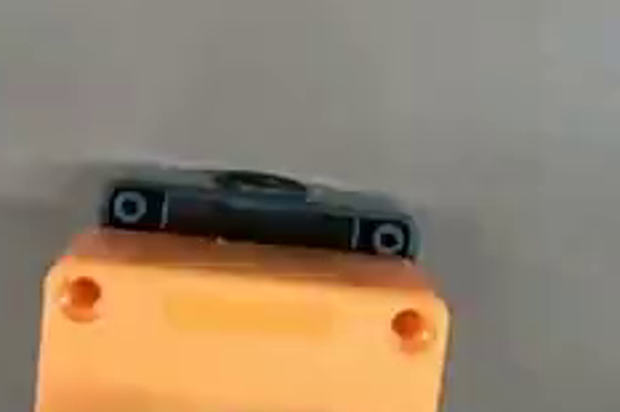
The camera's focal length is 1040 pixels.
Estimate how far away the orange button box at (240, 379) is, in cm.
17.5
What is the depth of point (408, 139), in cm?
25.4
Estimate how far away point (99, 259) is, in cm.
17.7
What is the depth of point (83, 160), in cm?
25.2
